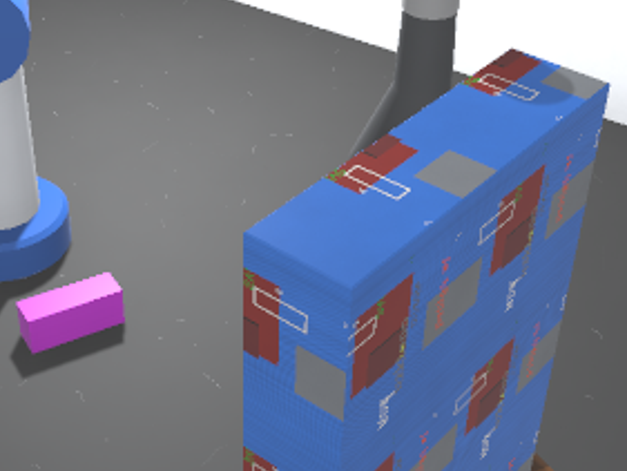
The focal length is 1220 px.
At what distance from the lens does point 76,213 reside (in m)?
0.966

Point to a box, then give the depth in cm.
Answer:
(404, 358), 52.8 cm

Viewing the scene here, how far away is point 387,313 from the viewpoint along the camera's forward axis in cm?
49.4

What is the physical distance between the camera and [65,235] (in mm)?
914

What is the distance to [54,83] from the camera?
1.128 metres

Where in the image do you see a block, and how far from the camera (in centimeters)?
(70, 313), 83.2 centimeters

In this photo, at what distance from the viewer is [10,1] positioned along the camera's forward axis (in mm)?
770

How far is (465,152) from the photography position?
1.764 ft

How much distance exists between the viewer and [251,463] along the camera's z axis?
56.4 centimetres

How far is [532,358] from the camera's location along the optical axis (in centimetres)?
66.7
